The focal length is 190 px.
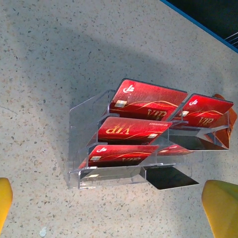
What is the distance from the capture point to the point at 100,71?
0.950ft

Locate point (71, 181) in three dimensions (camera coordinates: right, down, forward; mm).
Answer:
(-60, 79, 238)

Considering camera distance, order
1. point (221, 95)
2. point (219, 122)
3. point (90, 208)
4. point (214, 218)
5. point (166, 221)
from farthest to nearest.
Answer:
point (221, 95), point (166, 221), point (219, 122), point (90, 208), point (214, 218)

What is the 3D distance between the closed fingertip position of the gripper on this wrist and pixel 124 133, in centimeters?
11.5

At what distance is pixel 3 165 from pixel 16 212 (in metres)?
0.052

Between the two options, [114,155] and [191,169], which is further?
[191,169]

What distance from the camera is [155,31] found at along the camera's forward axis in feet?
1.236

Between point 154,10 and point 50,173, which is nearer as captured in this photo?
point 50,173

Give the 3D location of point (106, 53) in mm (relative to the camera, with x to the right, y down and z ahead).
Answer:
(-20, -103, 301)

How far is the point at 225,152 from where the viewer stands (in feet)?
1.467

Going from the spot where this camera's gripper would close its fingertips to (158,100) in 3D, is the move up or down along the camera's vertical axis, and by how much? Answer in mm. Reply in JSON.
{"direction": "up", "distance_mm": 53}

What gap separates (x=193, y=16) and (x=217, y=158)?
338 millimetres

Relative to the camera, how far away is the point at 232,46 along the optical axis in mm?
579

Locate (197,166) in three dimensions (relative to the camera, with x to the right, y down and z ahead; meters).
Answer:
(0.151, 0.091, 0.384)

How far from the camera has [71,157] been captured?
23.8 centimetres

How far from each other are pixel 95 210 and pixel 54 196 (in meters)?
0.060

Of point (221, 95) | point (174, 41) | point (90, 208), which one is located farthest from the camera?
point (221, 95)

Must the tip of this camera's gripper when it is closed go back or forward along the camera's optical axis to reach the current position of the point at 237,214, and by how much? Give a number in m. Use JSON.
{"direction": "back", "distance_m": 0.018}

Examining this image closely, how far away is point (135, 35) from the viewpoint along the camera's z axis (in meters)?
0.344

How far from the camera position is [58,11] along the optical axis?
266 mm

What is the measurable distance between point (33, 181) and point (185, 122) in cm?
18.8

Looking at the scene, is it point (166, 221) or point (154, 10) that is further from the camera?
point (154, 10)

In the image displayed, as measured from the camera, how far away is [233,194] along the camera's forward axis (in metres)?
0.077

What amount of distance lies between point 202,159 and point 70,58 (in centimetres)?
31.0

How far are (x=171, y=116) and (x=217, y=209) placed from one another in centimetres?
15.8

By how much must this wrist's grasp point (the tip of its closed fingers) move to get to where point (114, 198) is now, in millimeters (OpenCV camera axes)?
(0, 77, 177)

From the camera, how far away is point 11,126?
0.686 ft
